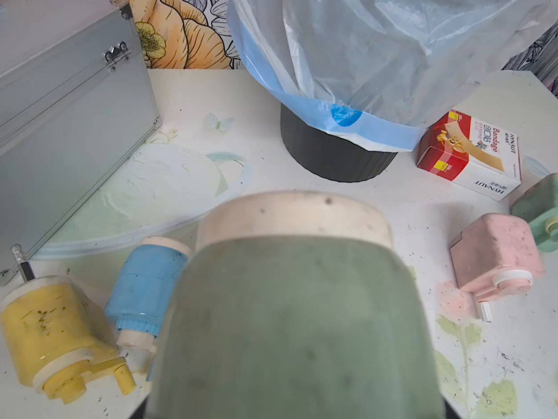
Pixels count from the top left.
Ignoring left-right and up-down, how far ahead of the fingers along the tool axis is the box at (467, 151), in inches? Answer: 14.1in more.
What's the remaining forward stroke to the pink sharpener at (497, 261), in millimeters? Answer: About 185mm, forward only.
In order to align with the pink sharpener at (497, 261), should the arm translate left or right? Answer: Confirmed: right.
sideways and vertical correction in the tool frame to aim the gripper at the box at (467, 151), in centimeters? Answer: It's 25.2cm right and 5.7cm down.
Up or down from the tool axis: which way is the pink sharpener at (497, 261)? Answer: Move the gripper down.
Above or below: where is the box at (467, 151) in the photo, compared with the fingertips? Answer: The box at (467, 151) appears above the fingertips in the photo.
